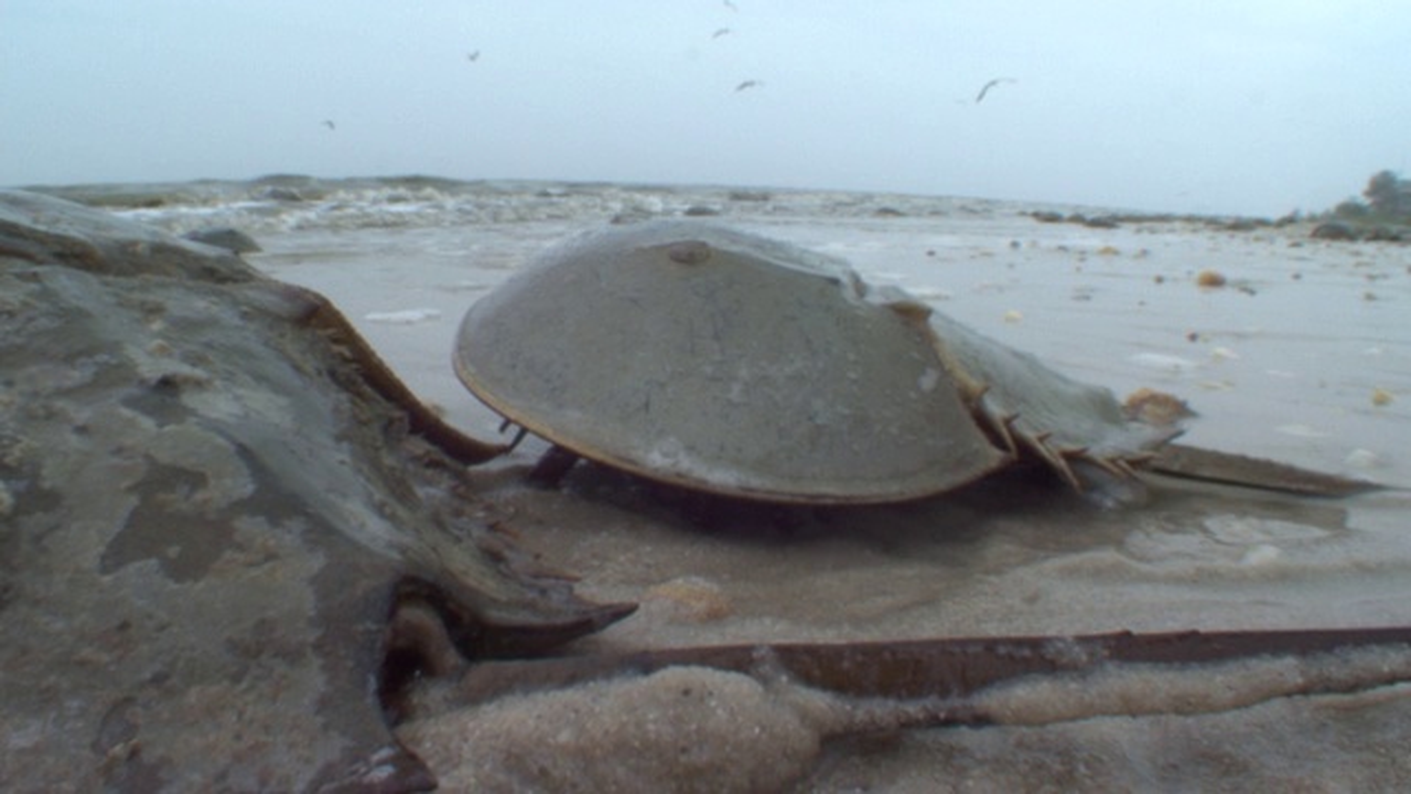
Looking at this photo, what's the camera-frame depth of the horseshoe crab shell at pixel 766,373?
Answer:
about 44.2 centimeters
